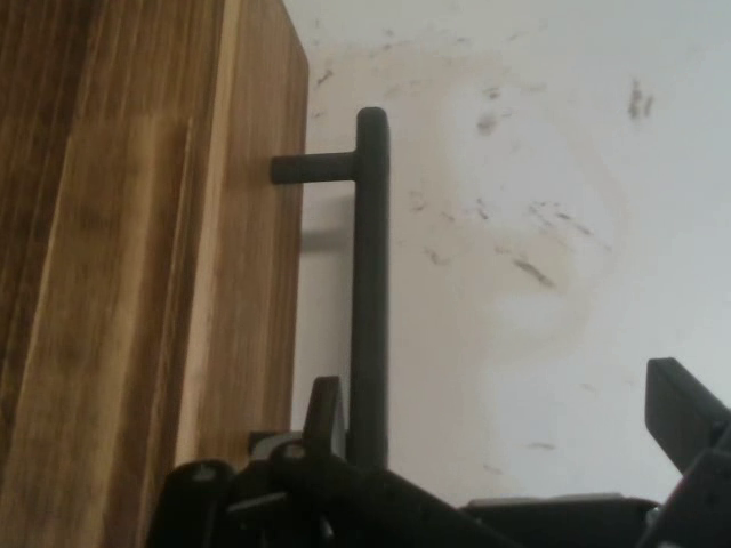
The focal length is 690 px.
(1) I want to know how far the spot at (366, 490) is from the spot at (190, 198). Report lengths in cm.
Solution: About 16.8 cm
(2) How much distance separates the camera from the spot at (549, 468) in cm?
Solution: About 31.8 cm
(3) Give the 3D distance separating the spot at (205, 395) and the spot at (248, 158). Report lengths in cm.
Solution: About 10.8 cm
